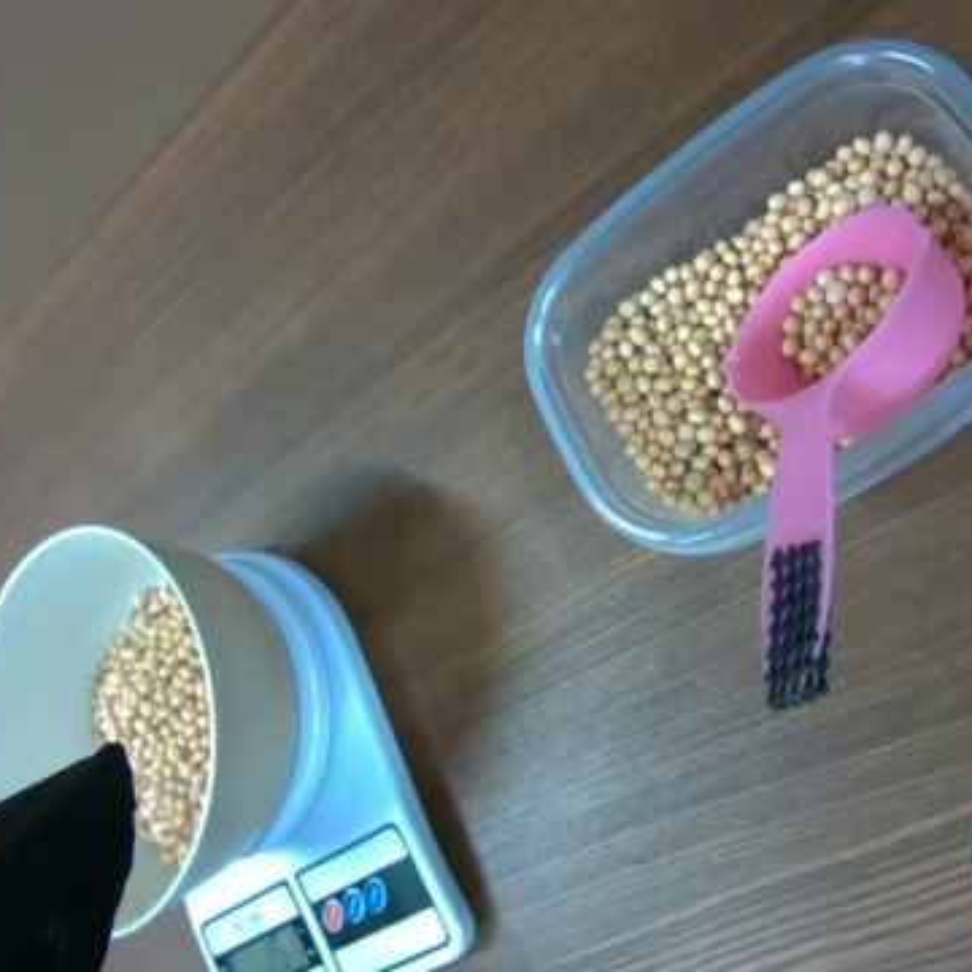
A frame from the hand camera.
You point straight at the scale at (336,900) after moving 10 cm to the left and 26 cm down.
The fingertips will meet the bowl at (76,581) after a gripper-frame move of 23 cm to the left, 14 cm down and 28 cm forward.
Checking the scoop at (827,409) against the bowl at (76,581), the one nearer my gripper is the scoop.
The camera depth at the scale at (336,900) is 39 cm.
